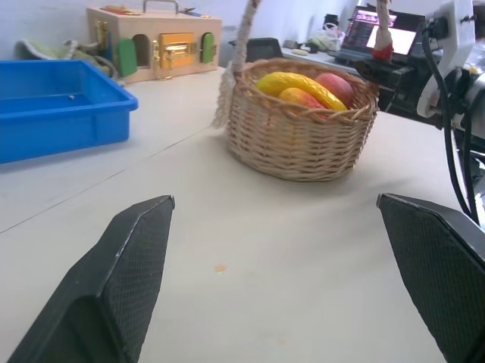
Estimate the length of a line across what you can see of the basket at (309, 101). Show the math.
Real size ≈ 19.0 cm
Opposite edges: (224, 73), (373, 123)
Apparent size = √((373 - 224)² + (123 - 73)²) = 157 px
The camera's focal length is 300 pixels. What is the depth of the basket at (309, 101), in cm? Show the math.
Depth = focal length × real size / apparent size = 300 × 19.0 / 157 = 36.3 cm
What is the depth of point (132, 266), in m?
0.07
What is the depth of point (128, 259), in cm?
6.5
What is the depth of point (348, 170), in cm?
40.1
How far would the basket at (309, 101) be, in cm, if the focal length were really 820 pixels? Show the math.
Depth = focal length × real size / apparent size = 820 × 19.0 / 157 = 99.2 cm
